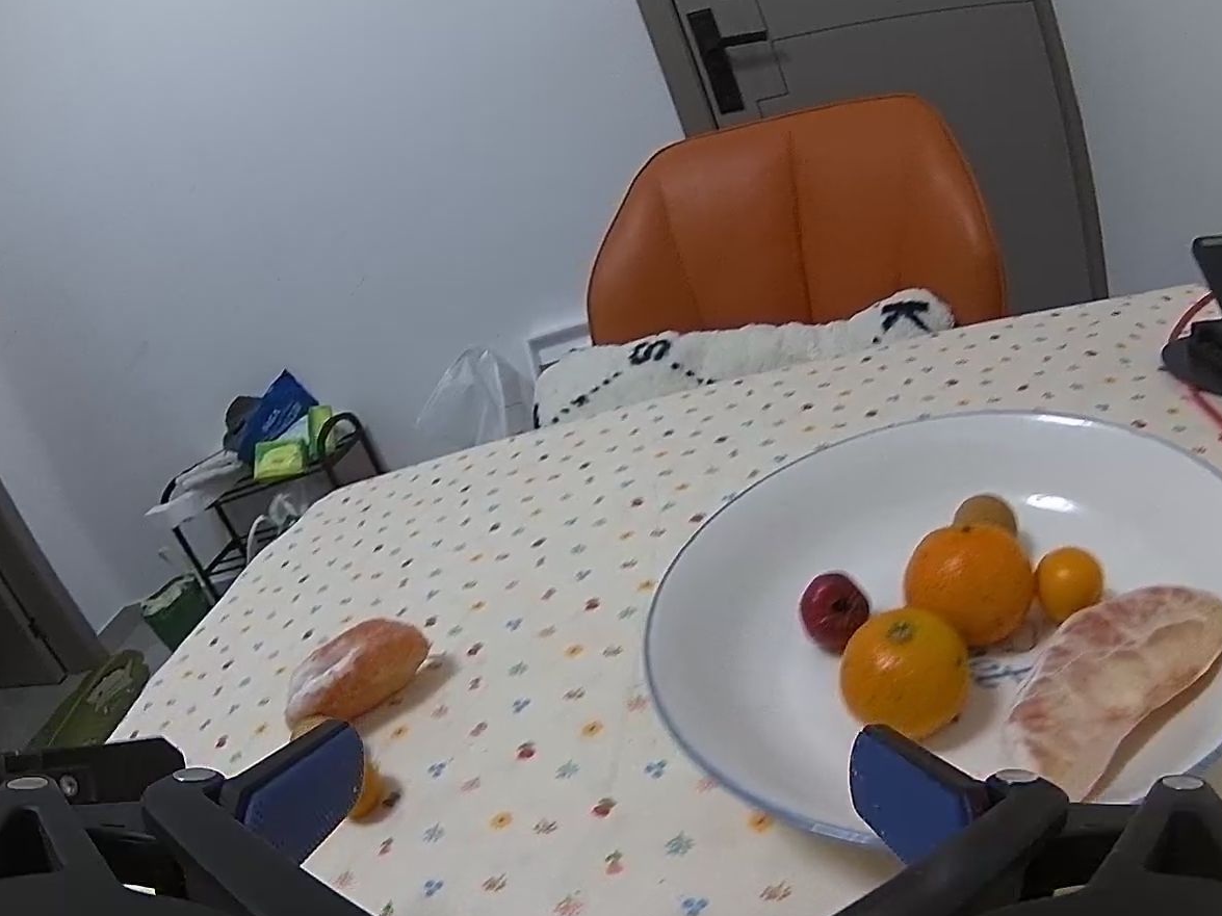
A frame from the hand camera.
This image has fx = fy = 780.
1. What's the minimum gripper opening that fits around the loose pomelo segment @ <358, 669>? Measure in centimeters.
~3.6 cm
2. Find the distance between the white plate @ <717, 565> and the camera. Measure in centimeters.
~28.4 cm
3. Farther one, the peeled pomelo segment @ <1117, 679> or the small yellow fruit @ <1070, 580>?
The small yellow fruit
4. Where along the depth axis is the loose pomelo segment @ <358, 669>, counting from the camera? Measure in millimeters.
~315 mm
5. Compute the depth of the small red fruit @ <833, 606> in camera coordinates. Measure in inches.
~9.8 in
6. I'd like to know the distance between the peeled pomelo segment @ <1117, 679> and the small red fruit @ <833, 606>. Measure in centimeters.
~9.9 cm
